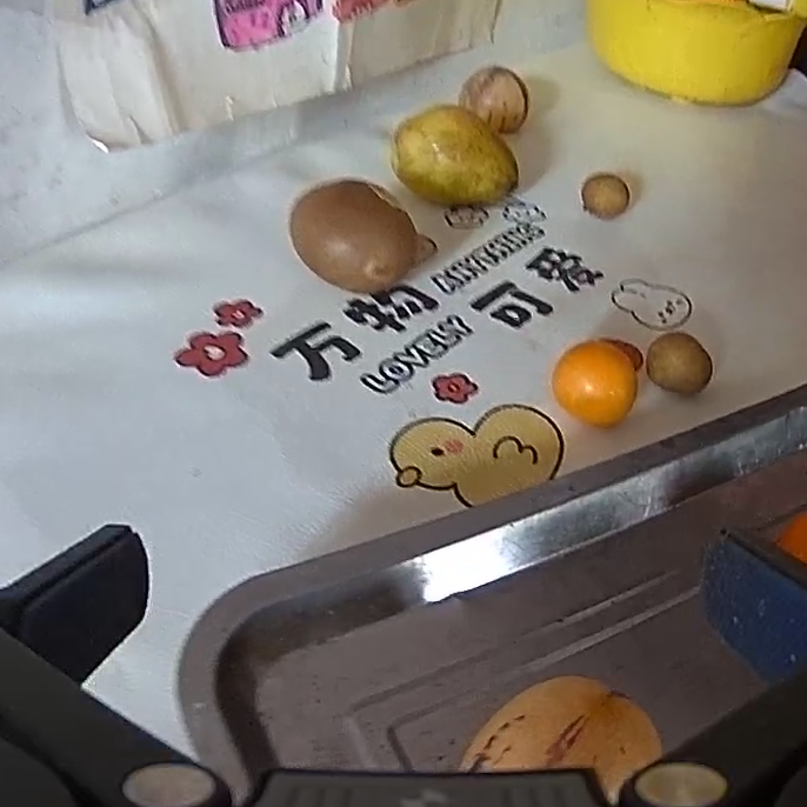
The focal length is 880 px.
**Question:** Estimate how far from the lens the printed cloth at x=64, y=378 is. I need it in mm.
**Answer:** About 353 mm.

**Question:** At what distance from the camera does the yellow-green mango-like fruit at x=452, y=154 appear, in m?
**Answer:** About 0.470 m.

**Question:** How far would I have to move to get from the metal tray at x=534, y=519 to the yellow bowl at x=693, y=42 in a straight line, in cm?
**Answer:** About 45.5 cm.

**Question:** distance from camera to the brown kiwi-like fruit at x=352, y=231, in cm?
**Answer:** About 39.5 cm.

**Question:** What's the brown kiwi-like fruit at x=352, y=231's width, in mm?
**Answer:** About 60 mm.

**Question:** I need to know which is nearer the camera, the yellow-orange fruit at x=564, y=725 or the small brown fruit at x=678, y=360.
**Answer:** The yellow-orange fruit.

